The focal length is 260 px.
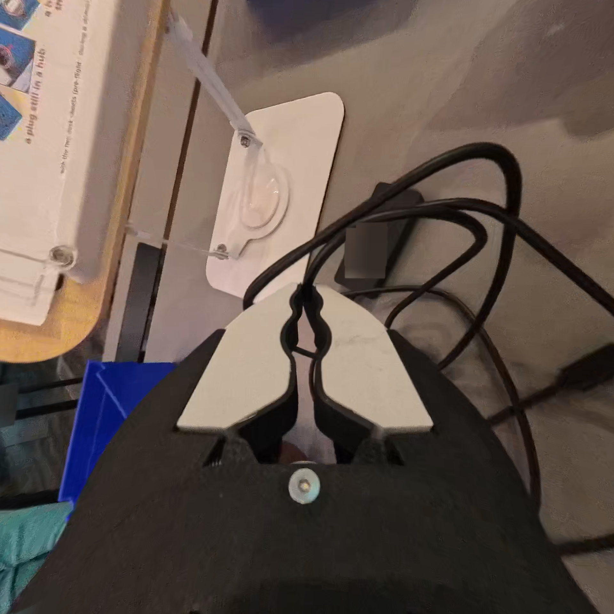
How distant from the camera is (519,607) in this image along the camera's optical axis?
36 mm

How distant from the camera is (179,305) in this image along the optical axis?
39.7 centimetres

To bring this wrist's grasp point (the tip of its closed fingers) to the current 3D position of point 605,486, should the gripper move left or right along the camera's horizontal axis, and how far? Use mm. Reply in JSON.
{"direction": "right", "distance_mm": 164}

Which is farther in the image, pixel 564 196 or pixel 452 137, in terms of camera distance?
pixel 452 137

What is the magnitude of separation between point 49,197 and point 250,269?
179 millimetres

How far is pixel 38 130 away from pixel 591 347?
0.34 metres

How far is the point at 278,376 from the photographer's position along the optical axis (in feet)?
0.25

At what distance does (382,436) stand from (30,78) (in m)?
0.24

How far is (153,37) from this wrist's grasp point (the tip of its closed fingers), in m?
0.17

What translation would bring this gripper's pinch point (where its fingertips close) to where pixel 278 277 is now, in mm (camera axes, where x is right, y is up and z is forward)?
(-31, 22, 139)

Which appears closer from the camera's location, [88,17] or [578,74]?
[88,17]

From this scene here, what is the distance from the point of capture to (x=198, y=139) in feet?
1.30

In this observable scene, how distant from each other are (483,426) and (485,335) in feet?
0.43

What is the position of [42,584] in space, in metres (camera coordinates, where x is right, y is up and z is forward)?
(-0.042, -0.044, 0.041)

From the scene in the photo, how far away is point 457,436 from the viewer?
0.200 ft

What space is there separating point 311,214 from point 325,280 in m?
0.07

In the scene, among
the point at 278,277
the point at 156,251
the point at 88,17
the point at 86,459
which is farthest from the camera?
the point at 156,251

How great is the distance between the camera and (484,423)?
6.4cm

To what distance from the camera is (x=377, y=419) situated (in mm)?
65

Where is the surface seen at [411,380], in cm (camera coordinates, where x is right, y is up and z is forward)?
(3.0, -2.1, 7.5)

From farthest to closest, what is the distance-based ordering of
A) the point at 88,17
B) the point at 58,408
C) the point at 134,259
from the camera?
1. the point at 58,408
2. the point at 134,259
3. the point at 88,17

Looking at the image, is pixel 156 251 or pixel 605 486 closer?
pixel 605 486

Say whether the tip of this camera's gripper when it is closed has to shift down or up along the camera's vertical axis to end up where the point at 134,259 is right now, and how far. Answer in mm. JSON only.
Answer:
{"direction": "up", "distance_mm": 81}

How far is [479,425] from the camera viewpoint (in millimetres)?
63

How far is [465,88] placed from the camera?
7.60 inches

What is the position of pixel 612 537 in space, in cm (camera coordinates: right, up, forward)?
(16.4, -12.4, 13.8)

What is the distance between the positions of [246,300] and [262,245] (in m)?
0.19
